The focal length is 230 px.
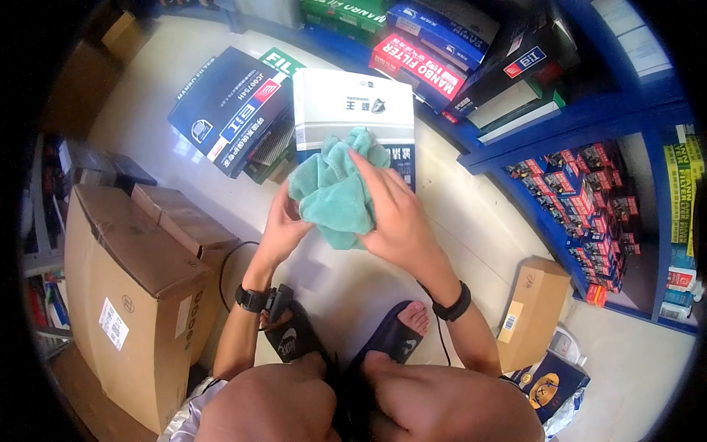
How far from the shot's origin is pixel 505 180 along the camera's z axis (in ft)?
1.685

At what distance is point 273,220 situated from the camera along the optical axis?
31.3 cm

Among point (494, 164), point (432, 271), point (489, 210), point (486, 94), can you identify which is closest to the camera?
point (432, 271)

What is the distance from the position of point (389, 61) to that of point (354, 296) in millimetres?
535

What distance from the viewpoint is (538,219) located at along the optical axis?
557mm

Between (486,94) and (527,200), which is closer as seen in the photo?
(486,94)

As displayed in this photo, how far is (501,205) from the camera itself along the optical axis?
600 mm

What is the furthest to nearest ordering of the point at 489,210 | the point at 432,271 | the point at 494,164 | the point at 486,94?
the point at 489,210
the point at 494,164
the point at 486,94
the point at 432,271

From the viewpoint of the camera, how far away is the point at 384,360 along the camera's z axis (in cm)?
45.0

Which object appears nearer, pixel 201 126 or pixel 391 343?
pixel 201 126

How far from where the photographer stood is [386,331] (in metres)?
0.536

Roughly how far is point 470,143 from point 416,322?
0.467 meters

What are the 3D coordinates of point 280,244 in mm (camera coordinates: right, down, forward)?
(-124, 20, 312)

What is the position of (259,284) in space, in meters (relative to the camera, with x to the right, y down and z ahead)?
(-0.162, 0.083, 0.311)

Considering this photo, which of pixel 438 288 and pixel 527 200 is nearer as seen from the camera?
pixel 438 288

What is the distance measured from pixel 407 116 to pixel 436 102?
0.077m

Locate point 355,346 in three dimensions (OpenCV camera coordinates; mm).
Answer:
(-28, 317, 559)

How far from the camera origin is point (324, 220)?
0.910ft

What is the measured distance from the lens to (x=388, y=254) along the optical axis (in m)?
0.280

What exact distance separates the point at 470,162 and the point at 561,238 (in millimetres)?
420

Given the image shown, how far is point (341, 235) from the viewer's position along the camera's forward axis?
12.56 inches

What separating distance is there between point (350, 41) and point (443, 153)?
0.386 meters

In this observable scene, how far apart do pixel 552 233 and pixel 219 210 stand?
98.0 cm
